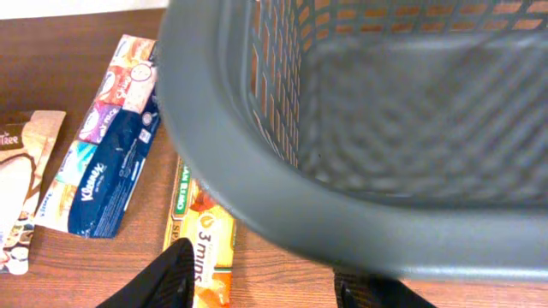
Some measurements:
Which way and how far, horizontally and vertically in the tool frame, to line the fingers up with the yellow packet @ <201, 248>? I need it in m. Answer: Left: 0.078 m, down: 0.150 m.
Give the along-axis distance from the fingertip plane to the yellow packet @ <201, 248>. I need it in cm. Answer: 15.3 cm.
